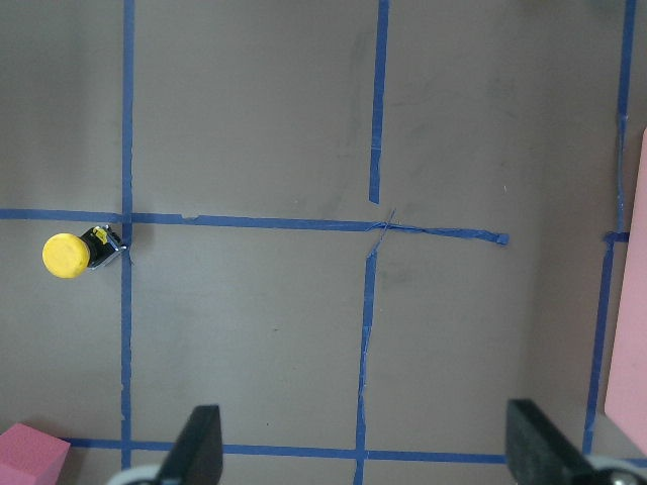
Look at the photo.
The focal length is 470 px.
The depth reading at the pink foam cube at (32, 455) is 18 in.
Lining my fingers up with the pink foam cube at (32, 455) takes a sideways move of 12 in left.
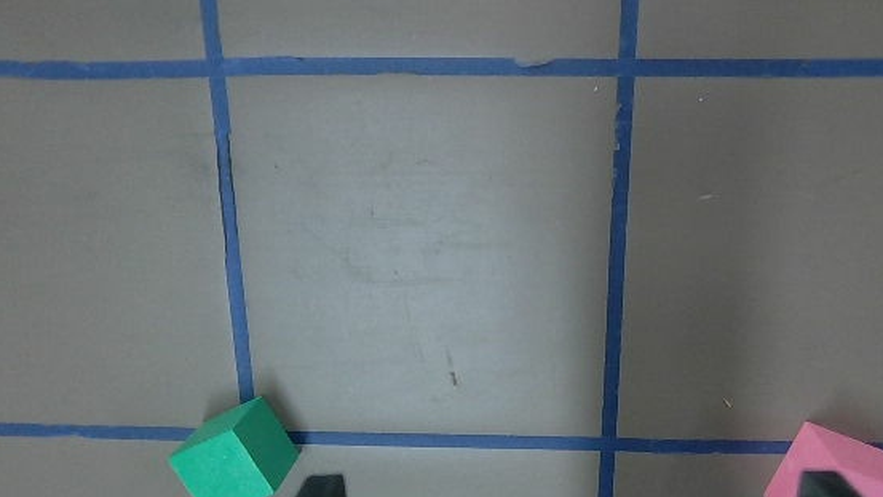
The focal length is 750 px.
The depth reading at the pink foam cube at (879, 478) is 17 in.
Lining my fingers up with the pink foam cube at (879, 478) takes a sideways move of 8 in right.
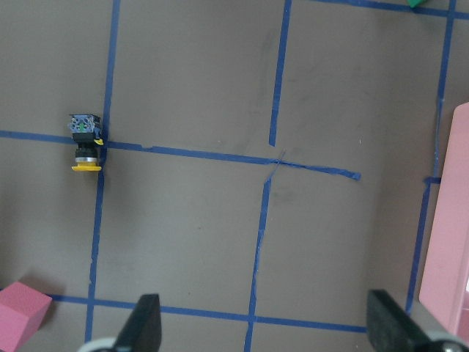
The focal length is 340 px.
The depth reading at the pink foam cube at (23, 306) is 18 in.
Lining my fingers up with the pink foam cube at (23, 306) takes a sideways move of 12 in left.
